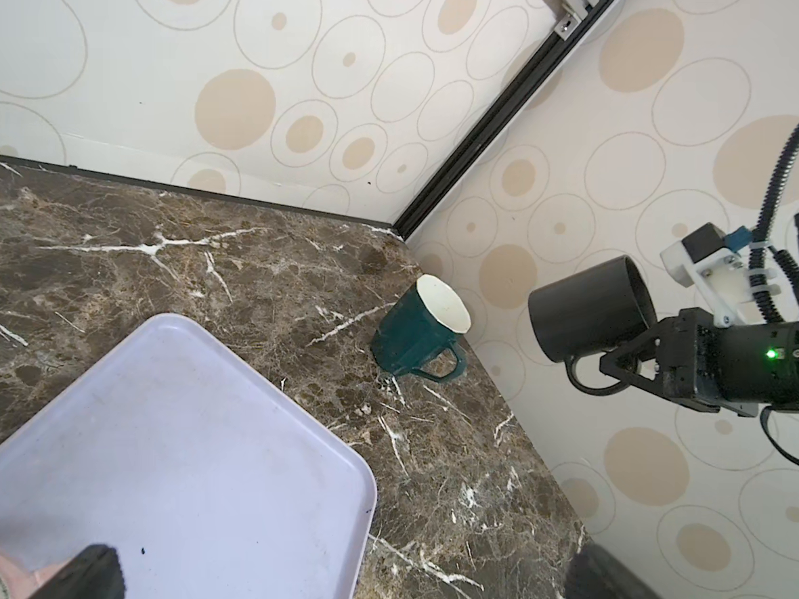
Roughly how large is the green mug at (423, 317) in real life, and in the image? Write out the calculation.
Real size ≈ 11.8 cm
Edges: (415, 374), (429, 275)
Apparent size = √((429 − 415)² + (374 − 275)²) = 100 px
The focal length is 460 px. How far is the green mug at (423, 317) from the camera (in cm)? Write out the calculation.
Distance from the camera = focal length × real size ÷ apparent size = 460 × 11.8 ÷ 100 = 54.3 cm
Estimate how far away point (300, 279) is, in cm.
60.2
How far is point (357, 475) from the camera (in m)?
0.459
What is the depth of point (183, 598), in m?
0.311
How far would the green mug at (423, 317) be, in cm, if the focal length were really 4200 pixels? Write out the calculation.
Distance from the camera = focal length × real size ÷ apparent size = 4200 × 11.8 ÷ 100 = 495.6 cm
